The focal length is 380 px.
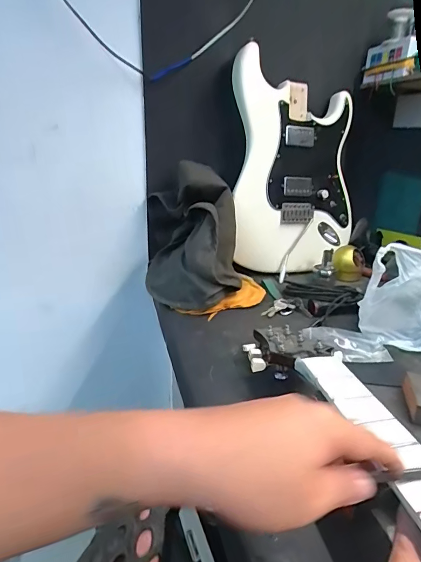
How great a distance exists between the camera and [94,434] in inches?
9.23

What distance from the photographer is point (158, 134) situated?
33.01 inches

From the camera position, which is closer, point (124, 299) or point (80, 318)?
point (124, 299)

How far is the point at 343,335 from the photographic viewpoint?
0.585 meters

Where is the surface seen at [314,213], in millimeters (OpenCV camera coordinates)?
(230, -148, 846)

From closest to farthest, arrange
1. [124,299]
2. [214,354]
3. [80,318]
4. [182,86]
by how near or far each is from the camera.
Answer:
[214,354]
[182,86]
[124,299]
[80,318]

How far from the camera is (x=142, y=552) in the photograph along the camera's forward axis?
1.297 feet

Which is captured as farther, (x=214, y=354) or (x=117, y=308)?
(x=117, y=308)

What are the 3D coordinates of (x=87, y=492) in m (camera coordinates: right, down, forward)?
(-0.072, 0.122, 0.223)

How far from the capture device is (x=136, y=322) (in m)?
0.993

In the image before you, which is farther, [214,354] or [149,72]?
[149,72]

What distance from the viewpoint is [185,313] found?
680mm

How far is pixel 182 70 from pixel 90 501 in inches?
29.76

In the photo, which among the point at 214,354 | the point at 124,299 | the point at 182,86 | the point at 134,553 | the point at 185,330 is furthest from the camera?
the point at 124,299

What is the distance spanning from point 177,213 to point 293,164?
0.864 feet

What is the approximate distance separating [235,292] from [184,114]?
0.417 m

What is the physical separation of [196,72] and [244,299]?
46.3 cm

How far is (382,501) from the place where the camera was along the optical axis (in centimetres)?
33.8

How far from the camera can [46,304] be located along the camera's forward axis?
3.974 feet

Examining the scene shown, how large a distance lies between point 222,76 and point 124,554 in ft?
2.677

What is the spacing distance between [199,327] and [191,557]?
22.98 inches

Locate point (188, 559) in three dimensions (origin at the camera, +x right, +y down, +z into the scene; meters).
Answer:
(-0.050, 0.621, 0.858)

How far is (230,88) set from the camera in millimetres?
803
